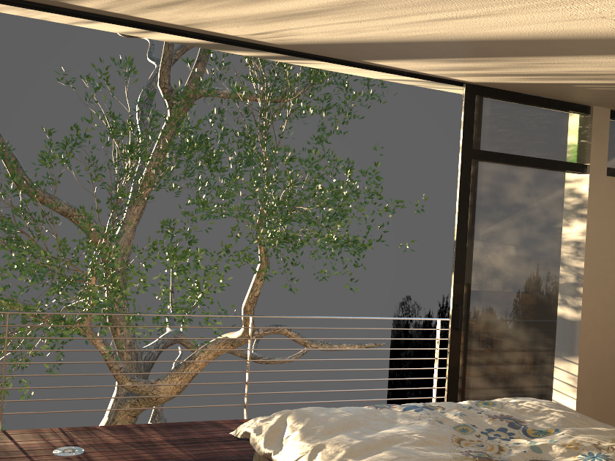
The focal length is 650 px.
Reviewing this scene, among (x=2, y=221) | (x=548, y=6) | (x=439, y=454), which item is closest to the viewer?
(x=548, y=6)

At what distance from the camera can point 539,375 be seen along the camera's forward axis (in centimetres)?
453

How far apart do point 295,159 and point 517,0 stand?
5.95m

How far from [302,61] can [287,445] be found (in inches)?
107

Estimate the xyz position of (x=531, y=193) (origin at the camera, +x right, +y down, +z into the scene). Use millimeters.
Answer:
(1571, -260, 4499)

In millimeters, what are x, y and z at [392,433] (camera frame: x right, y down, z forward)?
(339, 810, 2559)

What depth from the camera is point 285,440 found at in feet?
8.84

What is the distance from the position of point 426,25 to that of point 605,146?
2648 millimetres

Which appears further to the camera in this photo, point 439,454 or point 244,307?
point 244,307

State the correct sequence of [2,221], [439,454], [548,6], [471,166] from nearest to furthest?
[548,6], [439,454], [471,166], [2,221]

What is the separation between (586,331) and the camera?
4640mm

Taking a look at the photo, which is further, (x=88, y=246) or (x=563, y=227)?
(x=88, y=246)

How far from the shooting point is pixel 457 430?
9.09 ft

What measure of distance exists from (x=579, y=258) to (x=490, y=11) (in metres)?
2.89

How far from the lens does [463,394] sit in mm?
4310

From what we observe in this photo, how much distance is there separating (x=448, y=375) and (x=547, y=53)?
222 cm

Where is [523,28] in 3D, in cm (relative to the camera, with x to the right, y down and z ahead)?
(84, -78, 250)

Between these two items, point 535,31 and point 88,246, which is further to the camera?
point 88,246

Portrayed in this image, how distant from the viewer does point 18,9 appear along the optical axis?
12.4ft

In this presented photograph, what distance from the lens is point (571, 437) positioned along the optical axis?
2625 mm

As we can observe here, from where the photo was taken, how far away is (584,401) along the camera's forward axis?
15.2 ft

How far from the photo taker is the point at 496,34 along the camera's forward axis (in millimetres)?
2666

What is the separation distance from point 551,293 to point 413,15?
9.05ft
